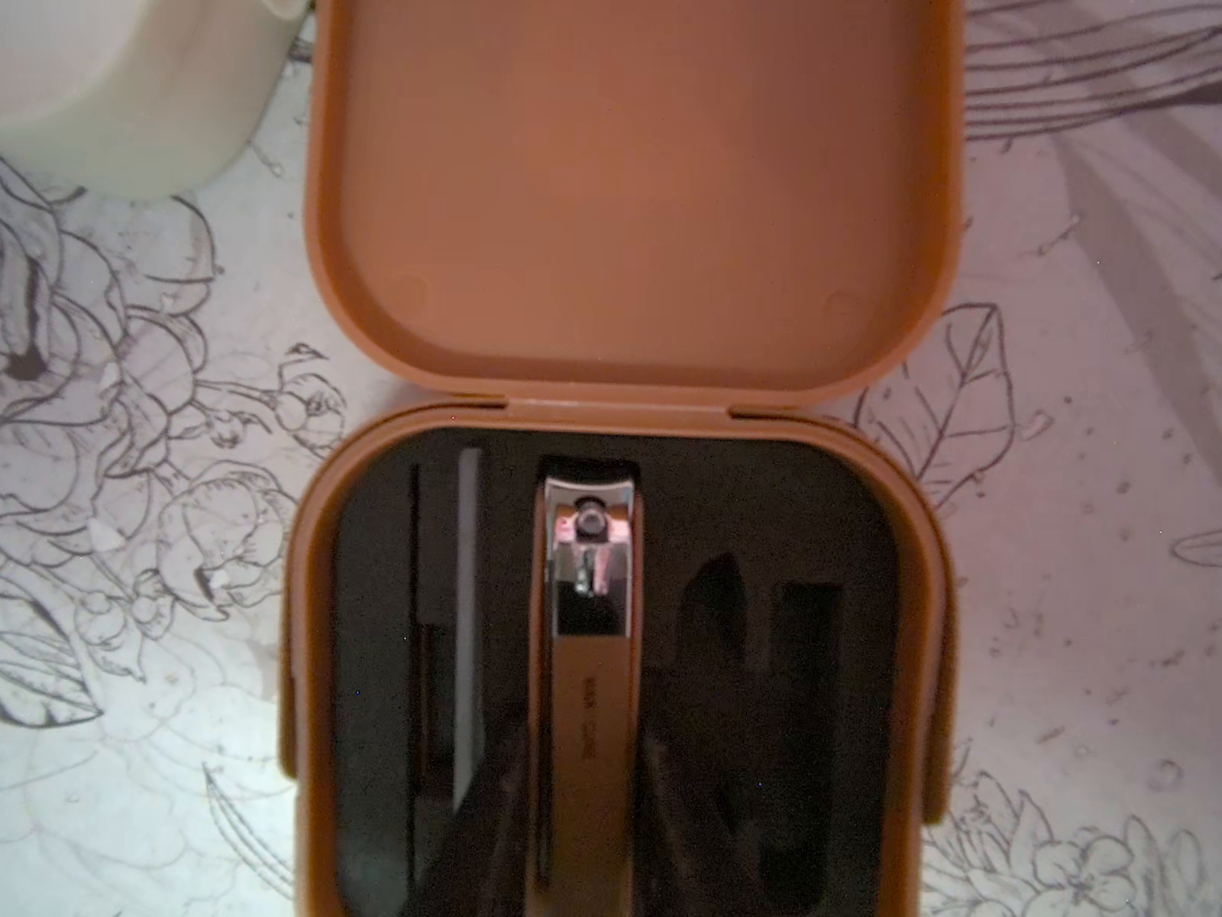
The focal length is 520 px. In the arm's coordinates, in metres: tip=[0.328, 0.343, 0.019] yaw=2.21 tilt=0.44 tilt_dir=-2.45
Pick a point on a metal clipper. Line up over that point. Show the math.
Metal clipper: at (588, 635)
Spot straight below the gripper: (590, 740)
Error right in the picture ≈ 0.000 m
Error up in the picture ≈ 0.023 m
Picture right, in the arm's axes = (cos(yaw), sin(yaw)) = (cos(2.21), sin(2.21)) = (-0.597, 0.803)
Picture up, in the arm's axes = (-sin(yaw), cos(yaw)) = (-0.803, -0.597)
Move = error right × picture right + error up × picture up = 0.000 × (-0.597, 0.803) + 0.023 × (-0.803, -0.597) = (-0.018, -0.014) m
Goal = tip + move = (0.328, 0.343) + (-0.018, -0.014) = (0.310, 0.329) m
Length of the move = √((-0.018)² + (-0.014)²) = 0.023 m
Lined up before the move (within 0.02 m)? 0.023 ≥ 0.02, so no
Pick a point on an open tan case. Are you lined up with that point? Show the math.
Open tan case: at (309, 675)
Spot straight below the gripper: (590, 740)
Error right in the picture ≈ -0.049 m
Error up in the picture ≈ 0.013 m
Picture right, in the arm's axes = (cos(yaw), sin(yaw)) = (cos(2.21), sin(2.21)) = (-0.597, 0.803)
Picture up, in the arm's axes = (-sin(yaw), cos(yaw)) = (-0.803, -0.597)
Move = error right × picture right + error up × picture up = -0.049 × (-0.597, 0.803) + 0.013 × (-0.803, -0.597) = (0.019, -0.047) m
Goal = tip + move = (0.328, 0.343) + (0.019, -0.047) = (0.347, 0.296) m
Length of the move = √(0.019² + (-0.047)²) = 0.051 m
Lined up (within 0.02 m)? 0.051 ≥ 0.02, so no
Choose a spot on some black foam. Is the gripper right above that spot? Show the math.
Black foam: at (779, 509)
Spot straight below the gripper: (590, 740)
Error right in the picture ≈ 0.033 m
Error up in the picture ≈ 0.041 m
Picture right, in the arm's axes = (cos(yaw), sin(yaw)) = (cos(2.21), sin(2.21)) = (-0.597, 0.803)
Picture up, in the arm's axes = (-sin(yaw), cos(yaw)) = (-0.803, -0.597)
Move = error right × picture right + error up × picture up = 0.033 × (-0.597, 0.803) + 0.041 × (-0.803, -0.597) = (-0.053, 0.002) m
Goal = tip + move = (0.328, 0.343) + (-0.053, 0.002) = (0.275, 0.345) m
Length of the move = √((-0.053)² + 0.002²) = 0.053 m
Lined up (within 0.02 m)? 0.053 ≥ 0.02, so no
